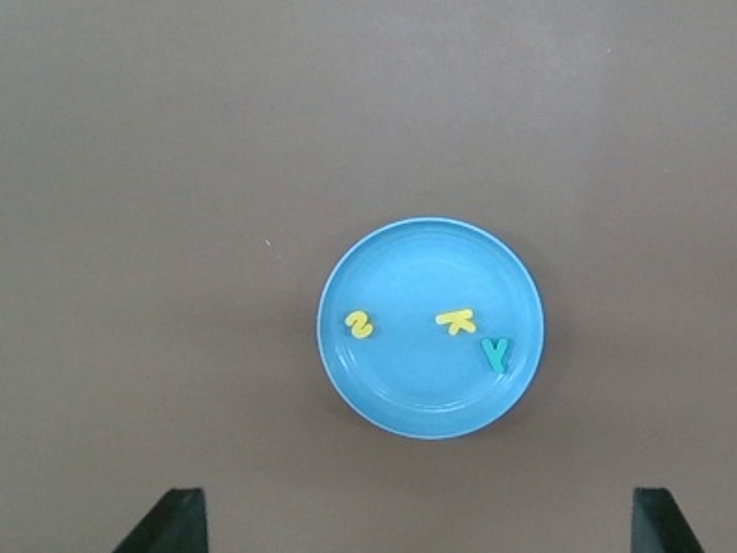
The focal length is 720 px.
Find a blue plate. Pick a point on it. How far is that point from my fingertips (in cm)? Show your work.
Where the fingertips would meet: pixel (422, 504), depth ~ 16.4 cm
Blue plate: pixel (430, 315), depth ~ 65.2 cm
Ahead = object depth - fingertip depth = 65.2 - 16.4 = 48.8 cm
Right of the fingertips ~ -2.2 cm
Down from the fingertips ~ 1.3 cm
Distance = sqrt(ahead**2 + right**2 + down**2) = sqrt(48.8**2 + (-2.2)**2 + 1.3**2) = 48.9 cm
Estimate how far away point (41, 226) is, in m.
0.648
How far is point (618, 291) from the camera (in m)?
0.654
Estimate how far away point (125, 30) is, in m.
0.629
